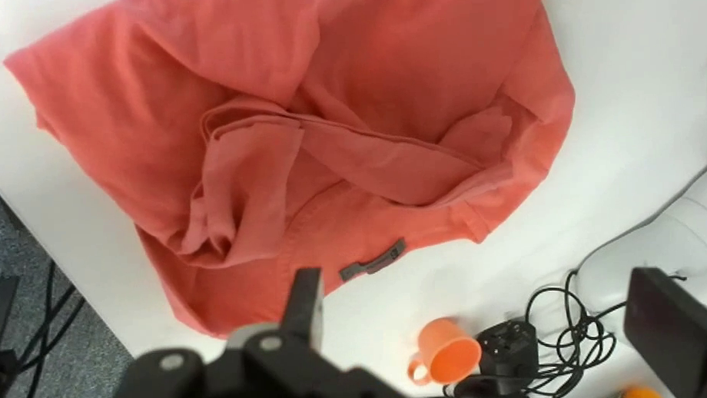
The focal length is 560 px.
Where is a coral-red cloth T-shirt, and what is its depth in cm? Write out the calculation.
Location: (311, 110)
Edge pixels: (108, 193), (548, 24)
Apparent size = sqrt((548 - 108)**2 + (193 - 24)**2) = 471 px
Physical size ~ 33.5 cm
Distance from the camera = focal length * physical size / apparent size = 560 * 33.5 / 471 = 39.8 cm
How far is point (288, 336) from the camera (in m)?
0.12
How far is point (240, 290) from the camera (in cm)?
46.6
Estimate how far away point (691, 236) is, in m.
0.57
